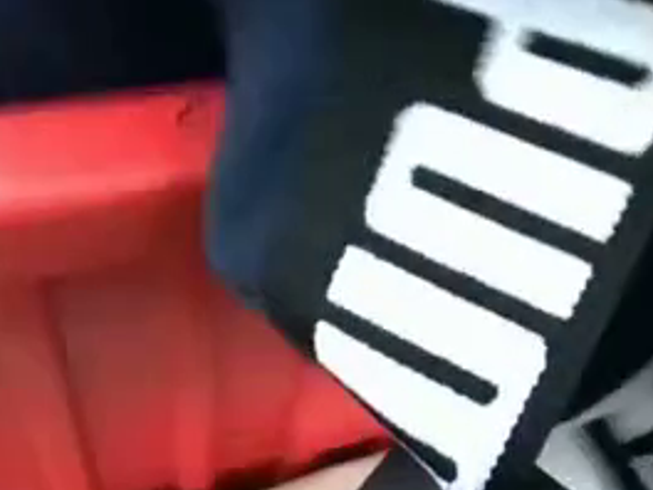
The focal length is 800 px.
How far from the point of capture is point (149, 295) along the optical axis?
138mm

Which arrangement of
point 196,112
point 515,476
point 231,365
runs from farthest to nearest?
point 231,365 > point 196,112 > point 515,476

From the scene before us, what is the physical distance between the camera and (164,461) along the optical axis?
198 millimetres

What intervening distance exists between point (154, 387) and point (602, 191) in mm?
112

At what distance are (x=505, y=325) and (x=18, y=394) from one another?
0.098m

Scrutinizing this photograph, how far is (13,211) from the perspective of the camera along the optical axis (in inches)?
4.09

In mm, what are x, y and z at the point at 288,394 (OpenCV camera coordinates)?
(-9, 37, 192)

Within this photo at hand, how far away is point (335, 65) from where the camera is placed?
9.0 cm

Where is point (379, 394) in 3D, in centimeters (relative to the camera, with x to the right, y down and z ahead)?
(0.6, 1.8, 9.2)

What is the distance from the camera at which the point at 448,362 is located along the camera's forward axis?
3.45 inches

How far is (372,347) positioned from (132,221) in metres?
0.041

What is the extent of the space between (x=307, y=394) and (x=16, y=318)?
87 millimetres

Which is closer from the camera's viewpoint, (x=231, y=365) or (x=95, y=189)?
(x=95, y=189)

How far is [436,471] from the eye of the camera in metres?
0.087

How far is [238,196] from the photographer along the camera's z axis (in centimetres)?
10.1

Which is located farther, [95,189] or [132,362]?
[132,362]

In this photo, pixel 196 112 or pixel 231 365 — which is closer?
pixel 196 112

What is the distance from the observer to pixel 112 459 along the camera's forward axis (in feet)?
0.605

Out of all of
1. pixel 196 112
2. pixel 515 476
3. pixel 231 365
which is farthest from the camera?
pixel 231 365

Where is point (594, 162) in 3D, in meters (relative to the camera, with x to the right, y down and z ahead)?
(0.026, -0.008, 0.078)

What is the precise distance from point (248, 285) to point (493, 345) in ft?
0.108

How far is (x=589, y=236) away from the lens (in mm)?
79
